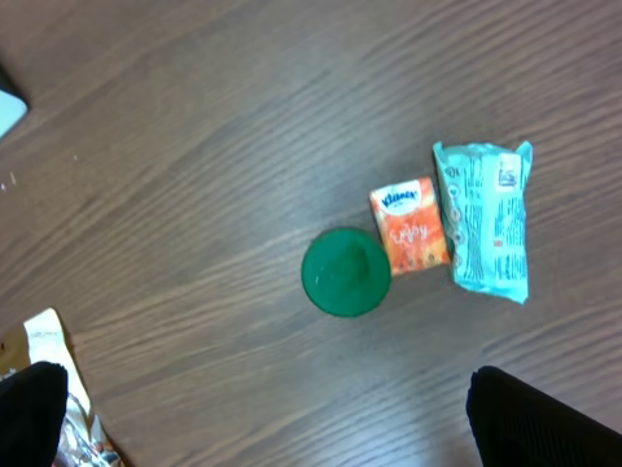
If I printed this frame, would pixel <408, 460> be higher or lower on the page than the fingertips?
Lower.
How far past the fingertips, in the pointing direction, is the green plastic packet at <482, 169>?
10.3 in.
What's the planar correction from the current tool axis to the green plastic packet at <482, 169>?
Right by 6.8 in and down by 1.0 in.
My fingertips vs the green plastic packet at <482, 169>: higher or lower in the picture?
Lower.
